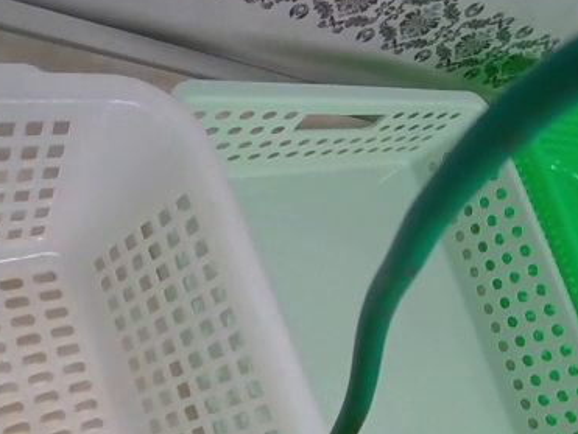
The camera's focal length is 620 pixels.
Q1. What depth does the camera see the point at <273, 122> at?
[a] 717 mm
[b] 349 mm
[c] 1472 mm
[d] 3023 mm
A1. b

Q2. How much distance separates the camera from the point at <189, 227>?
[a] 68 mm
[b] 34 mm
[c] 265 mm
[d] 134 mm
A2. c

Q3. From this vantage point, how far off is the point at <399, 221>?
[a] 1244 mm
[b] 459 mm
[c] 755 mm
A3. b

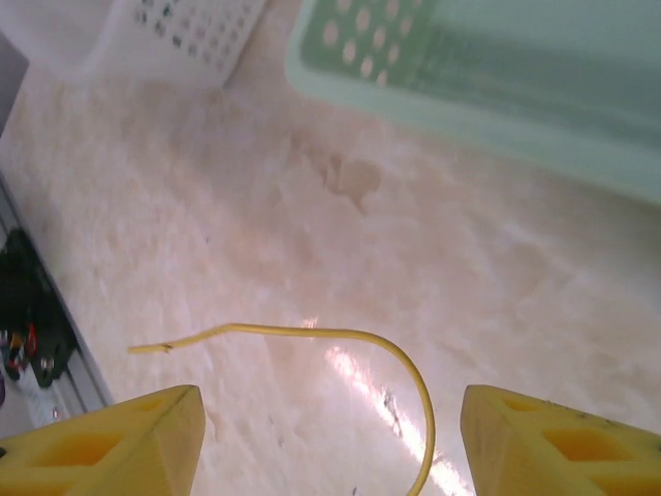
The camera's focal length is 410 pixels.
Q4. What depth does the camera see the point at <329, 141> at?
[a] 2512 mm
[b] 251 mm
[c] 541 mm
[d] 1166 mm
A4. b

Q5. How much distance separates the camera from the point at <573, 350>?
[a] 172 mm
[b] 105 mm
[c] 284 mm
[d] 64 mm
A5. a

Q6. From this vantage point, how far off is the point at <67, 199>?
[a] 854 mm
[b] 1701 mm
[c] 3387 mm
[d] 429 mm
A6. d

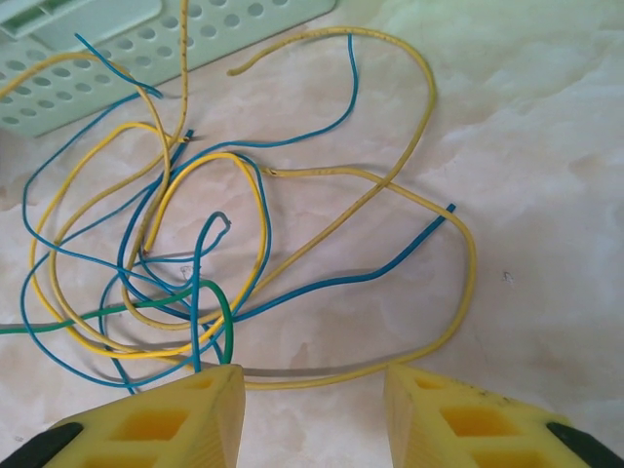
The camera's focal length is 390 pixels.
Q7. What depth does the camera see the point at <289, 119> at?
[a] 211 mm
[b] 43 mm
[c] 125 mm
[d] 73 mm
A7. a

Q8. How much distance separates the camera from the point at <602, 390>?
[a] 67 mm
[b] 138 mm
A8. b

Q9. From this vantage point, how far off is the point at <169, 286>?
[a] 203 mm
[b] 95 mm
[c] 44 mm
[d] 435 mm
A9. a

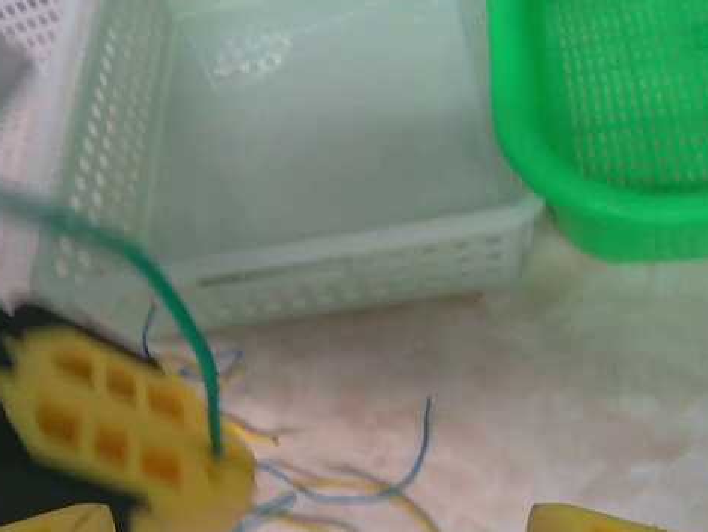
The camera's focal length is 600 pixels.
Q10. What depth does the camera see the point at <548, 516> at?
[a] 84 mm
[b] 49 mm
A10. a

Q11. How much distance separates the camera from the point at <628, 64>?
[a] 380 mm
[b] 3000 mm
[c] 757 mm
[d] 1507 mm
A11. a

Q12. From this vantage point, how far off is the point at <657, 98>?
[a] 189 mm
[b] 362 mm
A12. b

